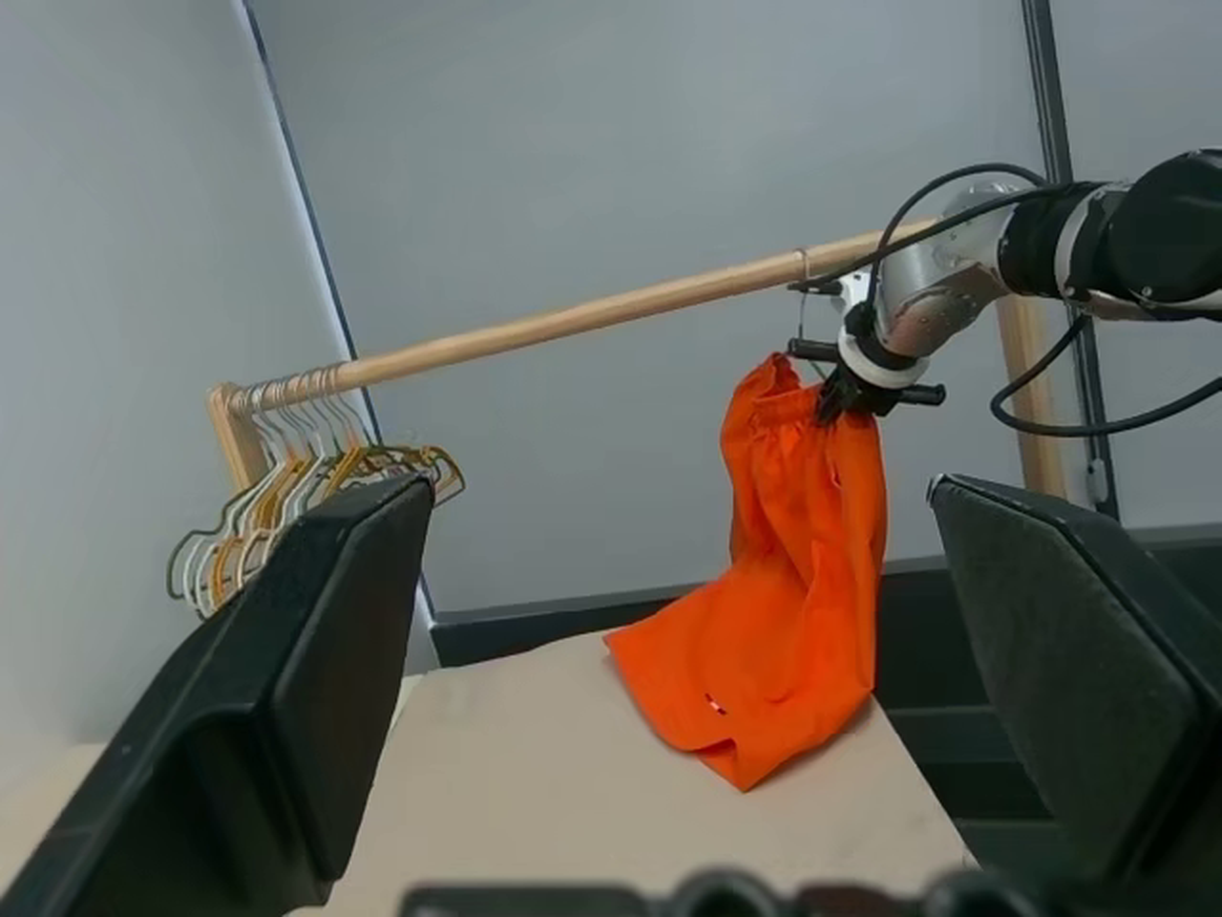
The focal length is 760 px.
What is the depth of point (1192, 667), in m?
0.062
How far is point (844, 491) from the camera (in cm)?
55.6
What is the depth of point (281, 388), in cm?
76.6
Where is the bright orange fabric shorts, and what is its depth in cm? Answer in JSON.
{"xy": [749, 669], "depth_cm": 58.2}
